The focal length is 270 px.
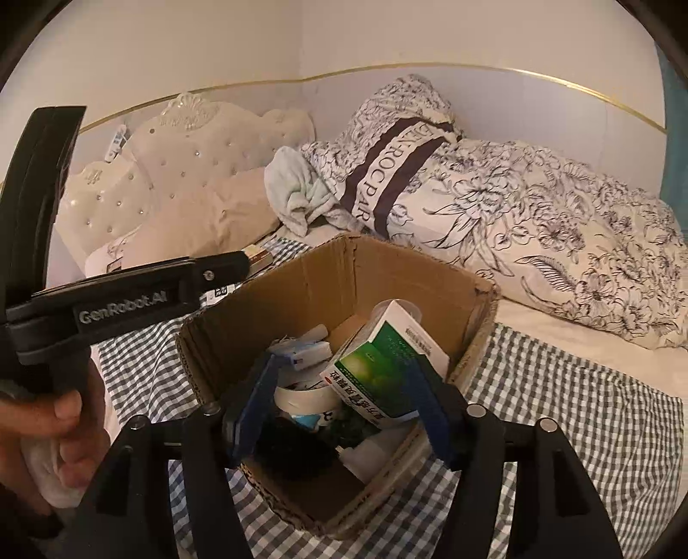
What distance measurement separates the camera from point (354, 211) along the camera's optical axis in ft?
1.902

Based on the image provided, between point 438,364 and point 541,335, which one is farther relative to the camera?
point 541,335

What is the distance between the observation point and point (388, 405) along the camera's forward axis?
0.747 feet

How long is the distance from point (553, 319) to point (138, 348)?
798mm

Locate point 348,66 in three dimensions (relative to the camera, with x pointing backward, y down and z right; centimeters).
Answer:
(-113.4, -127.9, 2.6)

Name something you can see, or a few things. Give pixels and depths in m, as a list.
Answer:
- green-and-white medicine carton [383, 370]: 0.214 m

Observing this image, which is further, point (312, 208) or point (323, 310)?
point (312, 208)

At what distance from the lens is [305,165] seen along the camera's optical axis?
2.377 feet

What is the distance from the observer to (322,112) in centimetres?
143.9

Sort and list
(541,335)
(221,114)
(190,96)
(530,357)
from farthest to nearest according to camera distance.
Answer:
(221,114), (190,96), (541,335), (530,357)

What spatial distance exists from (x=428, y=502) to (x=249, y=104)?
5.839 feet

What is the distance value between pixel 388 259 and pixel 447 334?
127 millimetres

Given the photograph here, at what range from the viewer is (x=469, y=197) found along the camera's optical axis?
44.5 cm

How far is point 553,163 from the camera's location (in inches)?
18.45

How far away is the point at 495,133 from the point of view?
87.3 cm

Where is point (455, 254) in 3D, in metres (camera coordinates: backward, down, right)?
(-0.467, -0.064, 0.211)

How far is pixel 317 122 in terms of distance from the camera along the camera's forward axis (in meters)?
1.511

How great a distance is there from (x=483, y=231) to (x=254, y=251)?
0.495m
